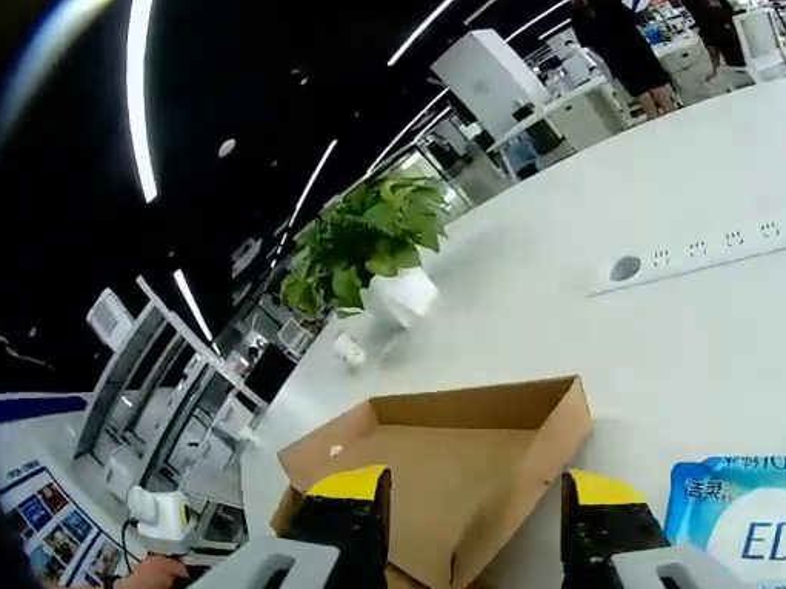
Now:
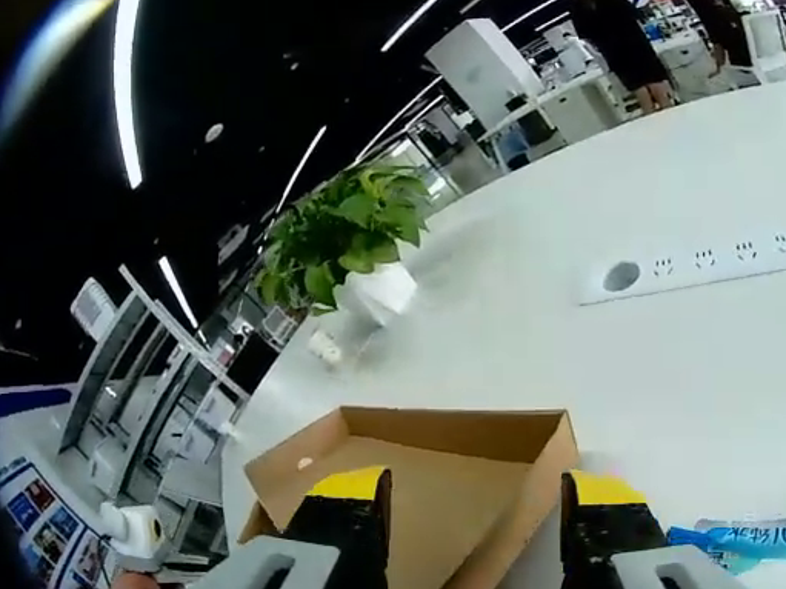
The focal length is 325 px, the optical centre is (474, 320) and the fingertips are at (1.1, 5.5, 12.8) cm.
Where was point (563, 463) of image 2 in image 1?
[575, 428]
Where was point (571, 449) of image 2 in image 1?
[583, 414]
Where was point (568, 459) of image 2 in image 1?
[580, 423]
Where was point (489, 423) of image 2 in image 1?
[507, 395]
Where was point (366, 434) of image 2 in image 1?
[394, 422]
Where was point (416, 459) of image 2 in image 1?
[436, 439]
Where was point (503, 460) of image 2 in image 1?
[516, 428]
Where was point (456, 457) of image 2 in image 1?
[473, 431]
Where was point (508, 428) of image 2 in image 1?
[523, 397]
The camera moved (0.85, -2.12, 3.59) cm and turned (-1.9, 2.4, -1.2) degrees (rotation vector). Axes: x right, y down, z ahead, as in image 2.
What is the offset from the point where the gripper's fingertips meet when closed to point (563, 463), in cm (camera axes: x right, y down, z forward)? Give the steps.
In image 1: (575, 428)
Lens distortion: too large to triangulate
Estimated depth ≈ 16.3 cm
Right of the camera ≈ 4.9 cm
Down from the camera ≈ 8.0 cm
From the fingertips = (right, down, depth) − fingertips = (4.9, 8.0, 16.3) − (1.1, 5.5, 12.8) = (3.8, 2.5, 3.5) cm
Between the fingers? no
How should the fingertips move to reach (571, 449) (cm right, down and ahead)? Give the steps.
In image 1: (583, 414)
Lens distortion: too large to triangulate
Estimated depth ≈ 17.3 cm
Right of the camera ≈ 5.6 cm
Down from the camera ≈ 7.6 cm
From the fingertips = (right, down, depth) − fingertips = (5.6, 7.6, 17.3) − (1.1, 5.5, 12.8) = (4.5, 2.1, 4.5) cm
Between the fingers? no
